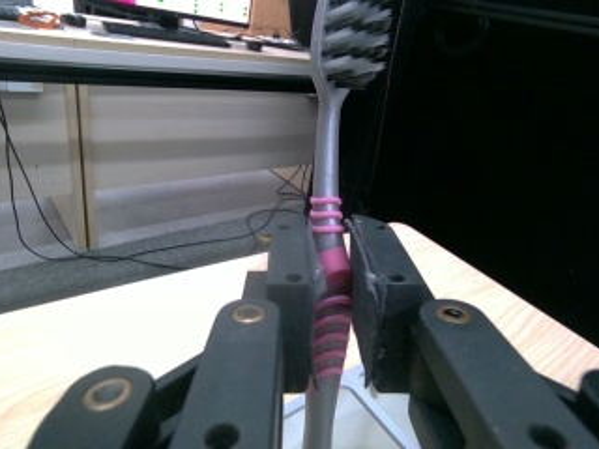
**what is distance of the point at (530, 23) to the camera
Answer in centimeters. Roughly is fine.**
About 114 cm.

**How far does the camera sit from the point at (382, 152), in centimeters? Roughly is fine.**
About 167 cm.

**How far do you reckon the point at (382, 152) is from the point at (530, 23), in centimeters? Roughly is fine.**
About 67 cm.

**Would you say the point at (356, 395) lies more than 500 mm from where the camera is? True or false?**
False.

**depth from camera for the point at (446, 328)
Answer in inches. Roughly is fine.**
About 3 in.

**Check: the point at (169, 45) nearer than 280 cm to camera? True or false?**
True.

